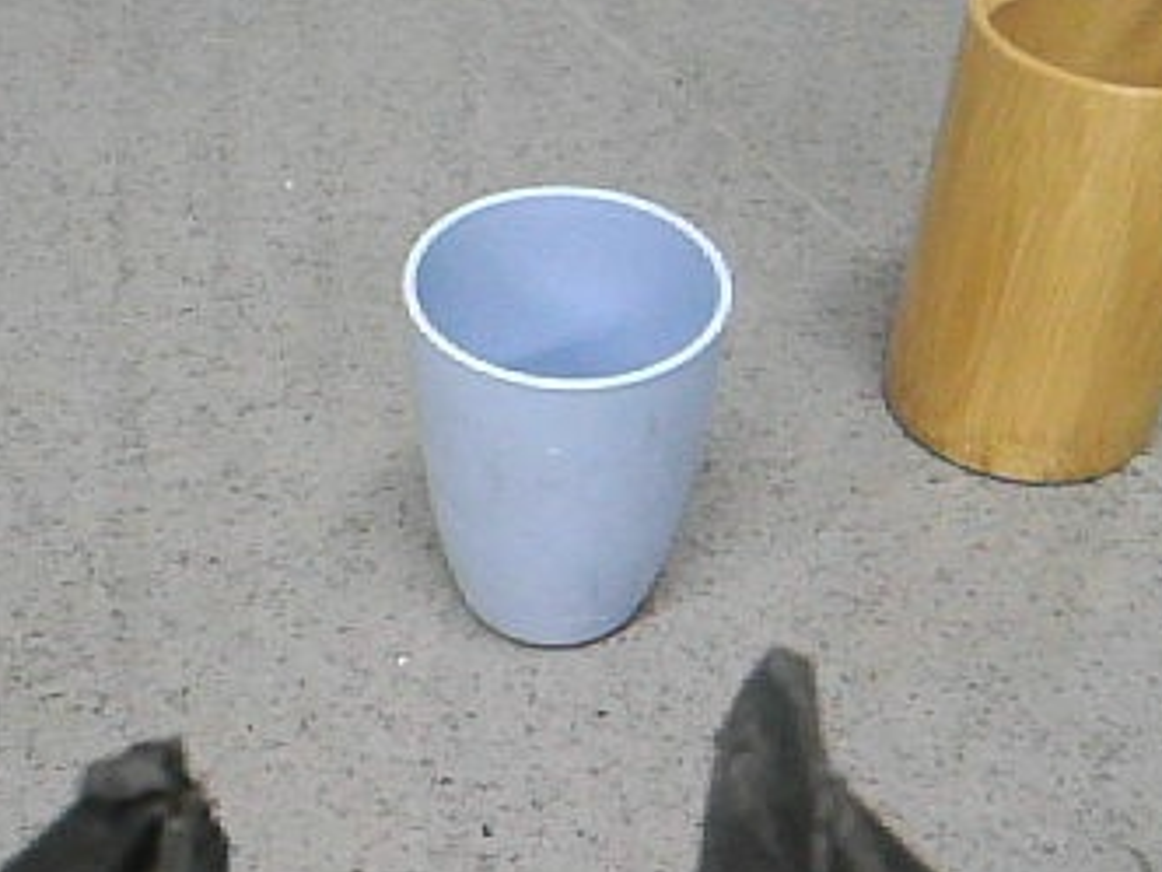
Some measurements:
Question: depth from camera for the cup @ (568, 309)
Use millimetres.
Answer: Along the camera's viewing axis, the cup @ (568, 309) is 455 millimetres out.

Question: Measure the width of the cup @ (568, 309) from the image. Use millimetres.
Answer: The cup @ (568, 309) measures 68 millimetres across.

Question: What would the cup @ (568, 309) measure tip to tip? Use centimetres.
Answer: Along its longest axis, the cup @ (568, 309) measures 11.9 centimetres.

